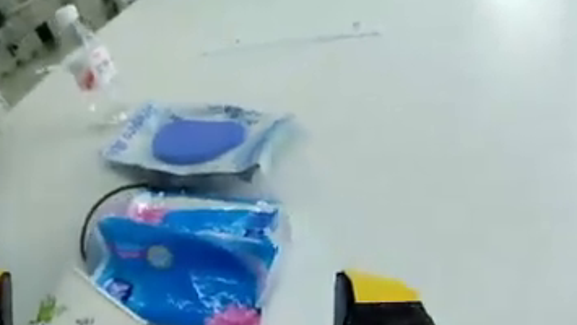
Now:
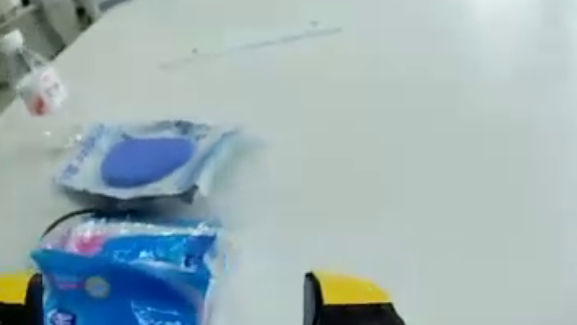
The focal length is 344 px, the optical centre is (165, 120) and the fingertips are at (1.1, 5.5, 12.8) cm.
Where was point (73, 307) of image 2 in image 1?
[131, 277]
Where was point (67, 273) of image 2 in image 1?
[129, 242]
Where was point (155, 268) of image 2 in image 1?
[221, 239]
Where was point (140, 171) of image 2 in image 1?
[193, 150]
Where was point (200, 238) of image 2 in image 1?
[260, 214]
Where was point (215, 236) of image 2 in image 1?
[275, 212]
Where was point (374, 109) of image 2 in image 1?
[411, 110]
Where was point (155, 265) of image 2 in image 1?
[221, 236]
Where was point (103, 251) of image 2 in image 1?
[164, 222]
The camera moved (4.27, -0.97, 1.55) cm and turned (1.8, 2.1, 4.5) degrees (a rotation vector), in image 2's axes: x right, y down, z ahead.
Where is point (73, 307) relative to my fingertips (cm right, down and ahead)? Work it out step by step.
Same point in image 1: (131, 277)
Lens distortion: too large to triangulate
Depth ≈ 21.7 cm
Right of the camera ≈ -6.7 cm
Down from the camera ≈ 13.7 cm
Offset = (right, down, depth) − fingertips = (-6.7, 13.7, 21.7) − (1.1, 5.5, 12.8) = (-7.8, 8.2, 8.9) cm
Would the fingertips close on that exact spot? no
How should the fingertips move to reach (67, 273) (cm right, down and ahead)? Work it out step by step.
Same point in image 1: (129, 242)
Lens distortion: too large to triangulate
Depth ≈ 21.8 cm
Right of the camera ≈ -6.9 cm
Down from the camera ≈ 10.8 cm
Offset = (right, down, depth) − fingertips = (-6.9, 10.8, 21.8) − (1.1, 5.5, 12.8) = (-8.0, 5.3, 9.0) cm
Would the fingertips close on that exact spot? no
